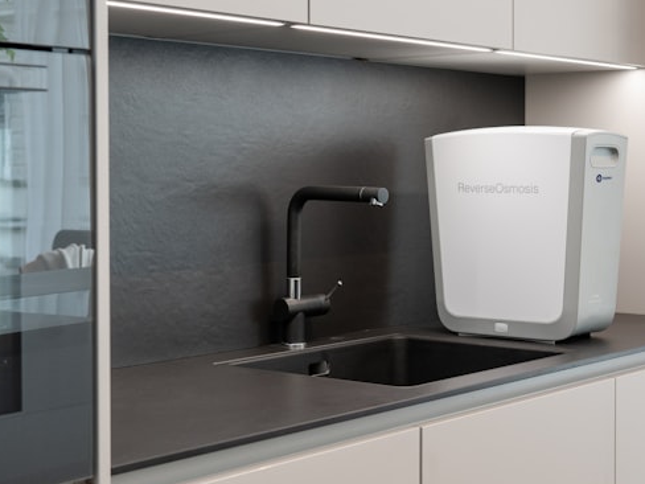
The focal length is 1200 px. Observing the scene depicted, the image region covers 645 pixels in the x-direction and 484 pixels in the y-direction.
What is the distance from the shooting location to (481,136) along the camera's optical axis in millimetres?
2449

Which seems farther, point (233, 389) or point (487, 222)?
point (487, 222)

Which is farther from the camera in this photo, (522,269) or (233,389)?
(522,269)

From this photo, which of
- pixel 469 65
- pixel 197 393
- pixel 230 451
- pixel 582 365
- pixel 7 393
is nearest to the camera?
pixel 7 393

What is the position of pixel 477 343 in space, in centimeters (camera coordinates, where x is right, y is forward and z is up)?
(32, 248, -21)

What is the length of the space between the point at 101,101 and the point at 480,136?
128 centimetres

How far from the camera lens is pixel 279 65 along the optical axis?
95.5 inches

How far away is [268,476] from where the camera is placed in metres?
1.55

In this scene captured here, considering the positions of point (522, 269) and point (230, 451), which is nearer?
point (230, 451)

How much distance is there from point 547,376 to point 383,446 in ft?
1.67

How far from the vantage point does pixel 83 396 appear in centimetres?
130

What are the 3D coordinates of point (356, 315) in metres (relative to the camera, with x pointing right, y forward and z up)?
(0.07, 2.65, -0.16)

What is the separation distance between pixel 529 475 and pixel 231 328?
0.65m

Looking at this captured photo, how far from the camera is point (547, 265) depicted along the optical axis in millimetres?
2406

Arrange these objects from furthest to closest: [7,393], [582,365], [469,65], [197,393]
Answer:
[469,65] > [582,365] > [197,393] > [7,393]

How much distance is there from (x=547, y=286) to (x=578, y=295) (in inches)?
2.5

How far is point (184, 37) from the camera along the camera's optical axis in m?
2.18

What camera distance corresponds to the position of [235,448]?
1535 mm

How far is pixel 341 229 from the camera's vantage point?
102 inches

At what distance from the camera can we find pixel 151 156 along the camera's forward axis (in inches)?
85.9

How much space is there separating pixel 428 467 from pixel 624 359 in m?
0.72

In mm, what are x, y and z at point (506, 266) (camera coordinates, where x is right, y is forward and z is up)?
(380, 2457, -50)

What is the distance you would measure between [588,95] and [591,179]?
2.14ft
